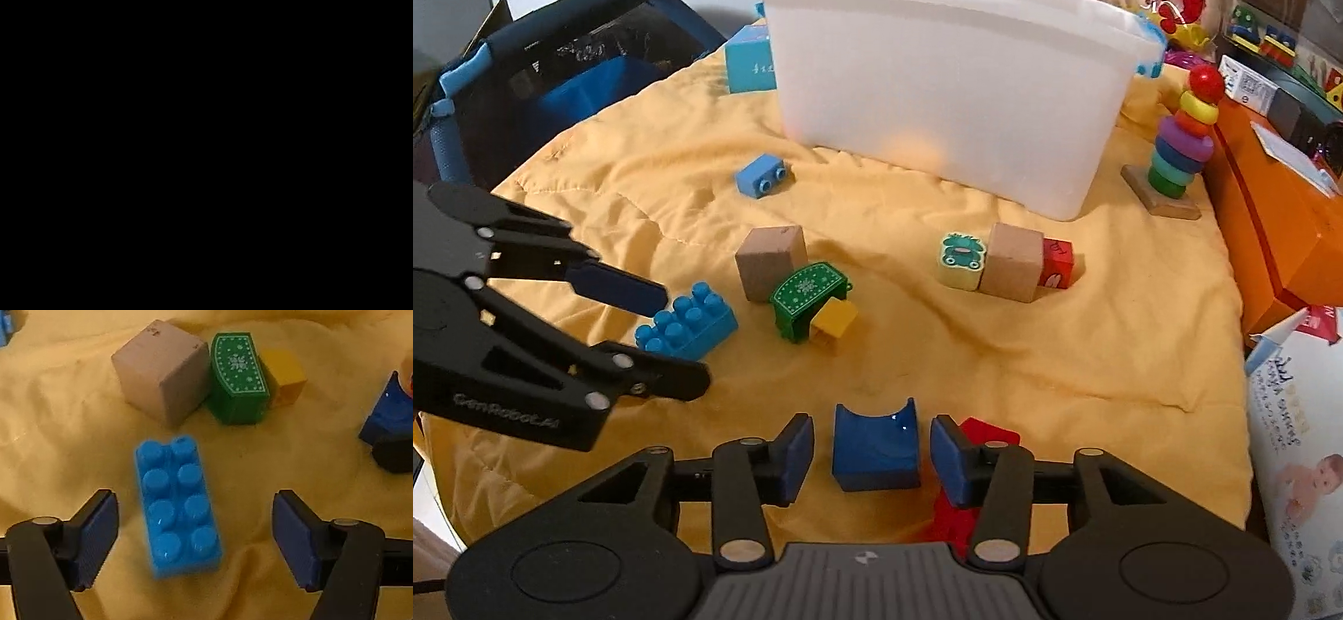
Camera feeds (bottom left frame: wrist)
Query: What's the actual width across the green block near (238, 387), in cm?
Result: 2.4 centimetres
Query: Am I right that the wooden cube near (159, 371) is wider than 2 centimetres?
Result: yes
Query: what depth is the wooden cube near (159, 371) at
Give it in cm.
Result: 18.0 centimetres
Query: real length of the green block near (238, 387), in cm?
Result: 4.3 centimetres
